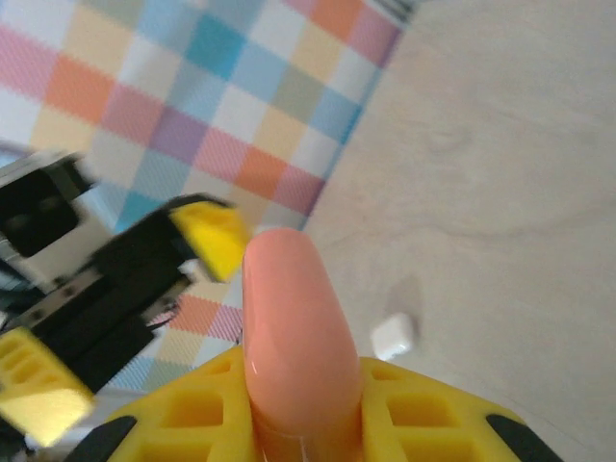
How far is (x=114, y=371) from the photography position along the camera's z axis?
0.232m

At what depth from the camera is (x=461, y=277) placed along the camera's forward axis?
0.403 meters

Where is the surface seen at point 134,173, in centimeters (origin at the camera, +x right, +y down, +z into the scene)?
(-31.9, -11.1, 71.0)

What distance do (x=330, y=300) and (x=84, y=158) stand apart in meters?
0.731

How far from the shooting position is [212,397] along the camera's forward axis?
0.232 ft

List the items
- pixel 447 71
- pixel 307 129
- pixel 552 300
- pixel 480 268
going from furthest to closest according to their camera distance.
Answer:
pixel 307 129, pixel 447 71, pixel 480 268, pixel 552 300

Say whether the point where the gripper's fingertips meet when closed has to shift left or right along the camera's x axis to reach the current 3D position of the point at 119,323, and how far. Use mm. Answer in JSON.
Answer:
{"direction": "left", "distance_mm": 116}

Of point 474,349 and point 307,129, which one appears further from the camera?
point 307,129

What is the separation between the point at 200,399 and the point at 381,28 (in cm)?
85.0

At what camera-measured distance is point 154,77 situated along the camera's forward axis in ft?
2.197

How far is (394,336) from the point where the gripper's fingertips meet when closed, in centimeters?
36.3

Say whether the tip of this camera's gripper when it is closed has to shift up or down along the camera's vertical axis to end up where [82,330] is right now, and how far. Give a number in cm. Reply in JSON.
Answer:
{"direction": "down", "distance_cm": 2.3}

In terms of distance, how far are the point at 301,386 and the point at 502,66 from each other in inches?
20.34

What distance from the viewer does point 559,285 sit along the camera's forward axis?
313mm

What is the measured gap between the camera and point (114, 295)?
23.4 centimetres

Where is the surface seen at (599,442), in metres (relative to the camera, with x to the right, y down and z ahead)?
(0.201, 0.143, 0.256)

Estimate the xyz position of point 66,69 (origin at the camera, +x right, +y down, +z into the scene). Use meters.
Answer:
(-0.396, -0.272, 0.627)

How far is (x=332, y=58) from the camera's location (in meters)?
0.757

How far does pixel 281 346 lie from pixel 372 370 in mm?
24

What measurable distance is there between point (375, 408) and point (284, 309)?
2.4 cm

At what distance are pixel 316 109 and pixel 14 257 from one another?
0.661 meters

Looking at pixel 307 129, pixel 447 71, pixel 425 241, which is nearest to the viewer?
pixel 425 241

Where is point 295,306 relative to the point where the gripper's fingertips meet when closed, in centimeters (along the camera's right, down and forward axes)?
(-0.3, -2.0, -1.8)

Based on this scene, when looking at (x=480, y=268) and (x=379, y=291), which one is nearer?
(x=480, y=268)

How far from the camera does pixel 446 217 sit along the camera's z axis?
454mm

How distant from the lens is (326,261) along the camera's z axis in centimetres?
66.3

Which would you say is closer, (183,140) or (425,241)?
(425,241)
